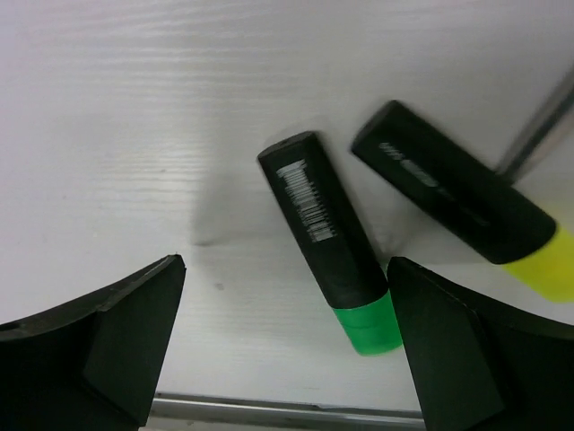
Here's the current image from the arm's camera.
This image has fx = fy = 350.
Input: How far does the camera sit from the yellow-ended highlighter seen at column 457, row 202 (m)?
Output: Roughly 0.118 meters.
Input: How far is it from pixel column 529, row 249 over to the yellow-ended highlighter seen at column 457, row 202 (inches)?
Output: Just about 1.2 inches.
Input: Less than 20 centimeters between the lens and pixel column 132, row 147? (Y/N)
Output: Y
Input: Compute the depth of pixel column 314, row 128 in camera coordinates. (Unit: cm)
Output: 12.6 centimeters.
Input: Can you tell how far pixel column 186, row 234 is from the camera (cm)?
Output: Around 15.6 centimeters.
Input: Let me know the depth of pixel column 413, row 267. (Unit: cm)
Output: The depth is 12.5 centimeters.
